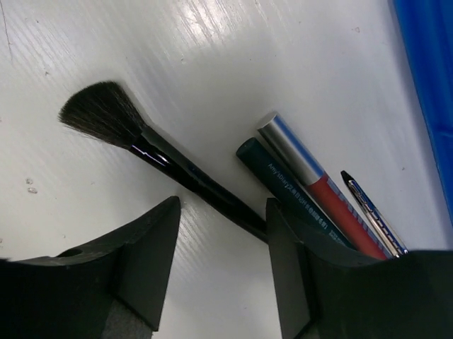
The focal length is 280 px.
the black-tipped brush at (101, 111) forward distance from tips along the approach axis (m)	0.017
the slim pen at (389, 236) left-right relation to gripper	right
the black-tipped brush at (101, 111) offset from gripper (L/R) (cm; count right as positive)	-5.3
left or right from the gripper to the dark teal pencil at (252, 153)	right
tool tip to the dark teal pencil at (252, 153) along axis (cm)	1.0
